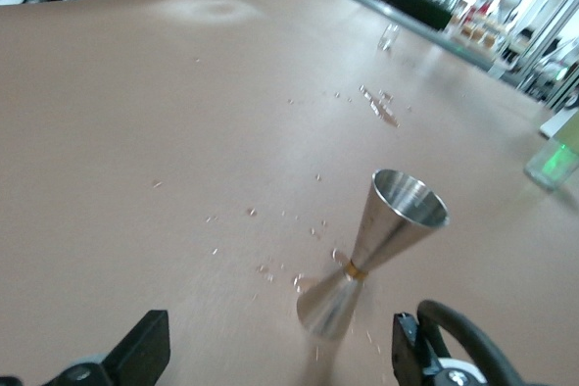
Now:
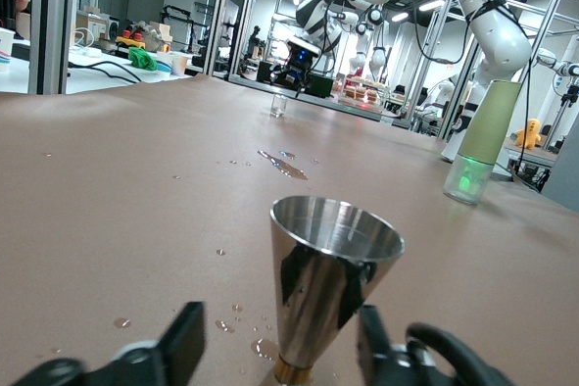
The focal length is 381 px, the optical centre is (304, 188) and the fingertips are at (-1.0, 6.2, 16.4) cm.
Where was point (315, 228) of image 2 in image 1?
[396, 193]
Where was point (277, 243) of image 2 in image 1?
[370, 197]
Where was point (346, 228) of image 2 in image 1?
[416, 198]
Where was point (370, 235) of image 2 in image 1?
[430, 207]
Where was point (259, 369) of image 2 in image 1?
[331, 267]
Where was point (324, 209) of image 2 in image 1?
[406, 182]
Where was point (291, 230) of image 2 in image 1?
[380, 191]
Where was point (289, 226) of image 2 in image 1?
[380, 188]
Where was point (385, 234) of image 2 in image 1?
[439, 210]
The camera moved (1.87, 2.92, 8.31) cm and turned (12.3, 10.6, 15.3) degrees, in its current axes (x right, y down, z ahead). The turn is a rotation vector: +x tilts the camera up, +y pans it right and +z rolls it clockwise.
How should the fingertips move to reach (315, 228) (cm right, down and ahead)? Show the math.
Match in image 1: (396, 193)
Lens distortion: small
With the camera's turn undone = (396, 193) rotated by (-12.3, -10.6, -15.3) degrees = (334, 259)
Shift in y = 259 - 228 = 31 px
Pixels from centre = 259 - 188 = 71 px
Depth = (focal length * move down - pixels from centre * move ahead) / shift = (381 * 2.92 - 71 * 8.31) / 31 = (1112.52 - 590.01) / 31 = 522.51 / 31 = 16.9 cm
Right of the camera = (x - centre x) * depth / focal length = (315 - 304) * 16.9 / 381 = 0.5 cm
Down from the camera = (y - centre y) * depth / focal length = (228 - 188) * 16.9 / 381 = 1.8 cm
From the fingertips = (right, down, depth) - fingertips = (0.5, 1.8, 16.9) - (-1.0, 6.2, 16.4) = (1.5, -4.4, 0.5) cm
Between the fingers? no
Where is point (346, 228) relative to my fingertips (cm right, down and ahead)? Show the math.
Match in image 1: (416, 198)
Lens distortion: small
With the camera's turn undone = (416, 198) rotated by (-12.3, -10.6, -15.3) degrees = (354, 258)
Shift in y = 258 - 228 = 30 px
Pixels from centre = 258 - 188 = 70 px
Depth = (focal length * move down - pixels from centre * move ahead) / shift = (381 * 2.92 - 70 * 8.31) / 30 = (1112.52 - 581.7) / 30 = 530.82 / 30 = 17.7 cm
Right of the camera = (x - centre x) * depth / focal length = (346 - 304) * 17.7 / 381 = 2.0 cm
Down from the camera = (y - centre y) * depth / focal length = (228 - 188) * 17.7 / 381 = 1.9 cm
From the fingertips = (right, down, depth) - fingertips = (2.0, 1.9, 17.7) - (-1.0, 6.2, 16.4) = (3.0, -4.3, 1.3) cm
Between the fingers? no
